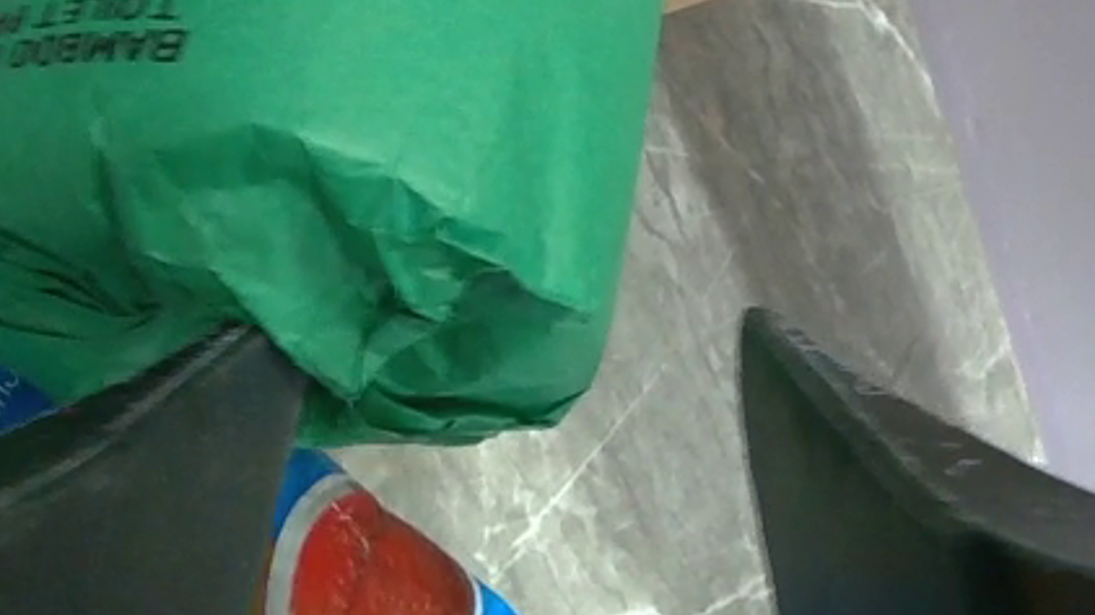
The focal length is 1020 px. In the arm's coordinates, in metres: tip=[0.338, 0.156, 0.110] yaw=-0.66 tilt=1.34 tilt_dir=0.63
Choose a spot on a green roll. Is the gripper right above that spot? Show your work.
Green roll: at (302, 45)
Going straight down, the gripper lands at: (516, 327)
Offset right in the image ≈ -0.043 m
Offset up in the image ≈ 0.029 m
Image right, in the arm's axes = (cos(yaw), sin(yaw)) = (cos(-0.66), sin(-0.66)) = (0.790, -0.613)
Image up, in the arm's axes = (-sin(yaw), cos(yaw)) = (0.613, 0.790)
Move = offset right × image right + offset up × image up = -0.043 × (0.790, -0.613) + 0.029 × (0.613, 0.790) = (-0.016, 0.049) m
New position = tip + move = (0.338, 0.156) + (-0.016, 0.049) = (0.322, 0.205) m
Length of the move = √((-0.016)² + 0.049²) = 0.052 m
Lined up (within 0.02 m)? 0.052 ≥ 0.02, so no
